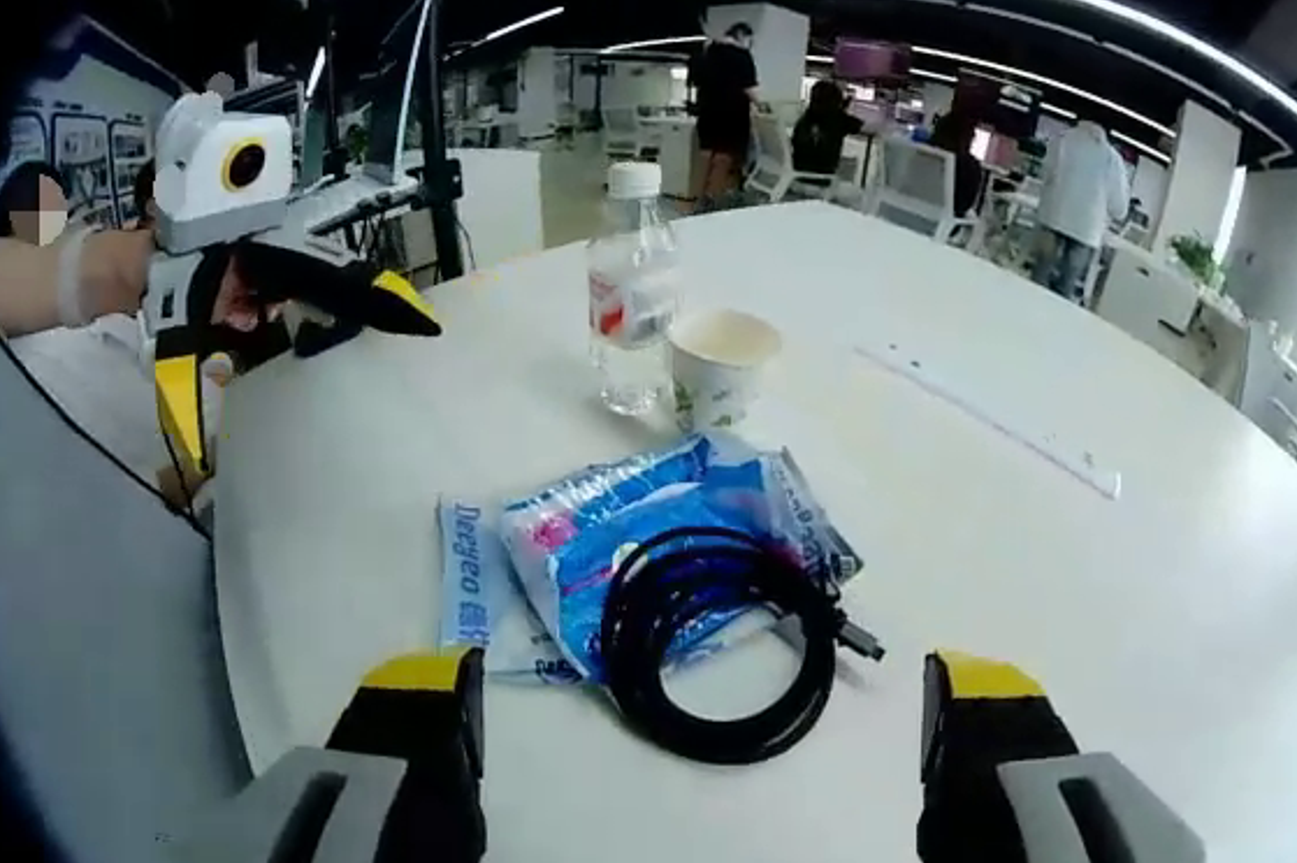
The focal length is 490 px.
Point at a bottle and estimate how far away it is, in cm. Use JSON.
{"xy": [632, 258], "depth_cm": 28.2}
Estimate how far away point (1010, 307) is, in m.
0.620
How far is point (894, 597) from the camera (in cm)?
24.6
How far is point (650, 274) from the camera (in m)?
0.293
